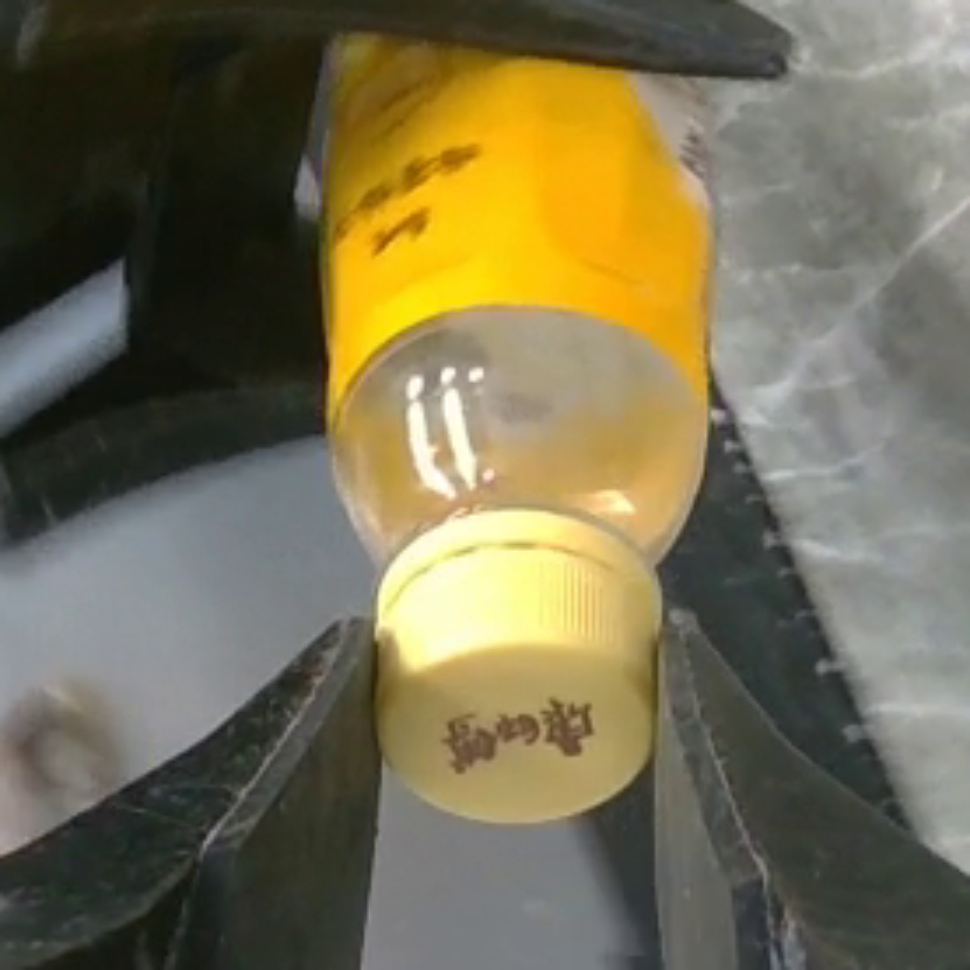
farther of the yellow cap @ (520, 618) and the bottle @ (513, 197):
bottle
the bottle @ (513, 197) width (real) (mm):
48
